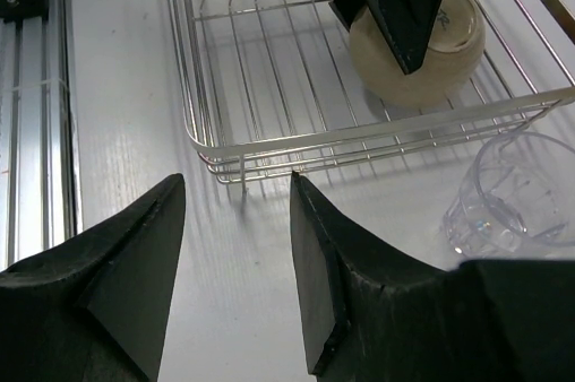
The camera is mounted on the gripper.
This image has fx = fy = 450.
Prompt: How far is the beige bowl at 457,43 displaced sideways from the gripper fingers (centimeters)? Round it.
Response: Right by 17 cm

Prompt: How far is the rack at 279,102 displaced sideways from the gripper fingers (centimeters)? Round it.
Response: Right by 3 cm

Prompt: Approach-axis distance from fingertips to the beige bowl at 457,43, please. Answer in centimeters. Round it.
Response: 21 cm

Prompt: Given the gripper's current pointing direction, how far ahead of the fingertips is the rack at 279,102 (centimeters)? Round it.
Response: 23 cm

